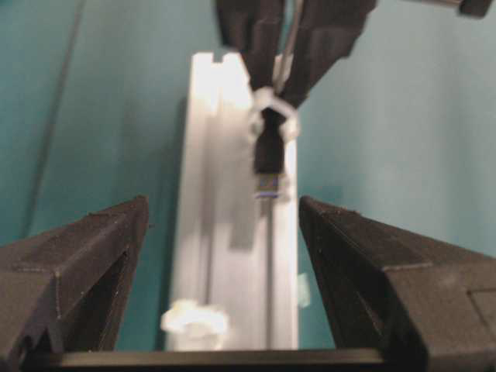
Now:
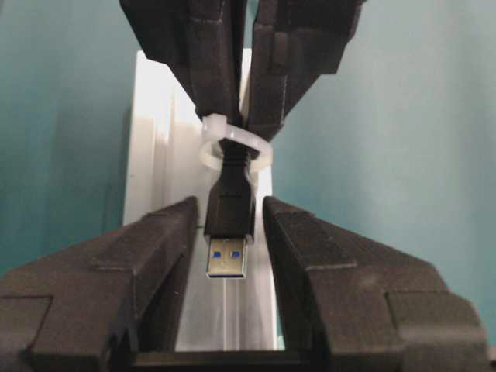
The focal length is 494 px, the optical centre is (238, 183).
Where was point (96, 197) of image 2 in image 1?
[155, 166]
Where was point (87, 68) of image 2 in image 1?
[148, 67]
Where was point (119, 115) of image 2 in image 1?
[174, 104]
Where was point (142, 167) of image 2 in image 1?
[196, 141]
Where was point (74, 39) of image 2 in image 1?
[137, 44]
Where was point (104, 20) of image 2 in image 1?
[161, 30]
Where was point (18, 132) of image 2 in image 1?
[93, 114]
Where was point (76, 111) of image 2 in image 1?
[139, 100]
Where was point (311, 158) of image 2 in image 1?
[328, 142]
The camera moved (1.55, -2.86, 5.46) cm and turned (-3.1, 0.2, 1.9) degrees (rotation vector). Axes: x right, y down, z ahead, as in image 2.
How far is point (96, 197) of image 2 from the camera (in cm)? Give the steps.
Match in image 1: (155, 166)
Lens distortion: small
Corrected for the turn = (155, 166) rotated by (3.1, -0.2, -1.9) degrees = (152, 142)
Parallax in x = 152 − 96 = 56 px
Pixels from centre = 152 − 238 = -86 px
Depth = (focal length × move right − pixels from centre × move ahead) ÷ parallax = (494 × 1.55 − (-86) × 5.46) ÷ 56 = (765.7 − (-469.56)) ÷ 56 = 1235.26 ÷ 56 = 22.1 cm
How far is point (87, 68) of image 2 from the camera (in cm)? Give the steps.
Match in image 1: (148, 67)
Lens distortion: small
Corrected for the turn = (148, 67) rotated by (3.1, -0.2, -1.9) degrees = (141, 41)
Parallax in x = 141 − 87 = 54 px
Pixels from centre = 141 − 238 = -97 px
Depth = (focal length × move right − pixels from centre × move ahead) ÷ parallax = (494 × 1.55 − (-97) × 5.46) ÷ 54 = (765.7 − (-529.62)) ÷ 54 = 1295.32 ÷ 54 = 24.0 cm
